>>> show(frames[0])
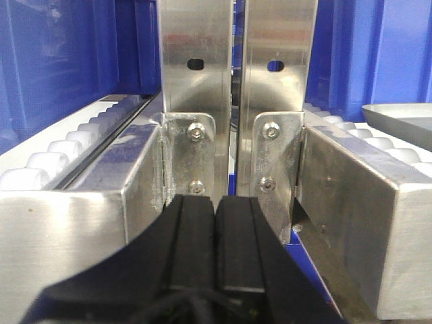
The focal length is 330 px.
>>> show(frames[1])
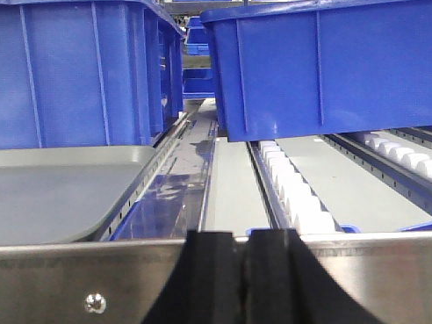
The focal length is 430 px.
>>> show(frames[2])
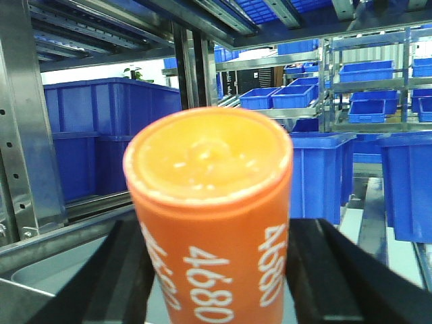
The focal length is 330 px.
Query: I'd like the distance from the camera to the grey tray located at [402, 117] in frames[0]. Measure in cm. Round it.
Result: 39 centimeters
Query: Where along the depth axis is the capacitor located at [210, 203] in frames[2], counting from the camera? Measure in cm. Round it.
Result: 7 centimeters
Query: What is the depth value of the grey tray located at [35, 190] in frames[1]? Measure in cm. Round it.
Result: 38 centimeters
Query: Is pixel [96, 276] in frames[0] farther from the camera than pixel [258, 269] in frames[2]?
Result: no
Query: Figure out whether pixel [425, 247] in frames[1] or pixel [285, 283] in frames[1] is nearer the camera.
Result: pixel [285, 283] in frames[1]
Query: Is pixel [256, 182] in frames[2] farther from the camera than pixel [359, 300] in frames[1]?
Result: no
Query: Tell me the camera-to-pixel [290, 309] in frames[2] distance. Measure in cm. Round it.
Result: 37 centimeters
